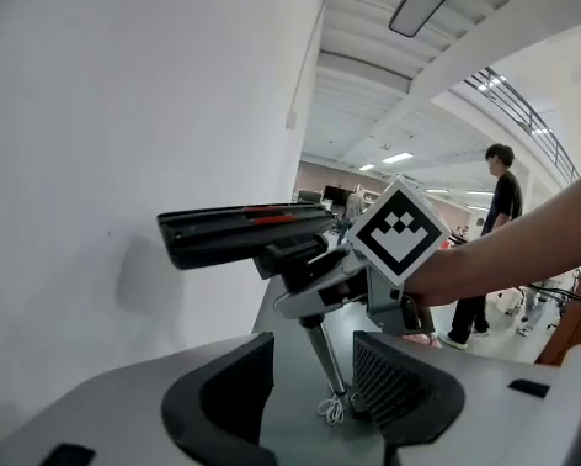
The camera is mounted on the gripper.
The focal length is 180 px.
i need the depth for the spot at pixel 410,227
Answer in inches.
The depth is 5.0 in.

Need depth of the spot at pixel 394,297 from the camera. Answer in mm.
Close to 150 mm.

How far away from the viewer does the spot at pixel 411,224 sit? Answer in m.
I'd estimate 0.127 m.

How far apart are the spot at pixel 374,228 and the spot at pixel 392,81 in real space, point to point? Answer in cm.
Looks like 241.1 cm.

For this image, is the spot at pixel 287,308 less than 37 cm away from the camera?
yes

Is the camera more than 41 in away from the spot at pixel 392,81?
yes

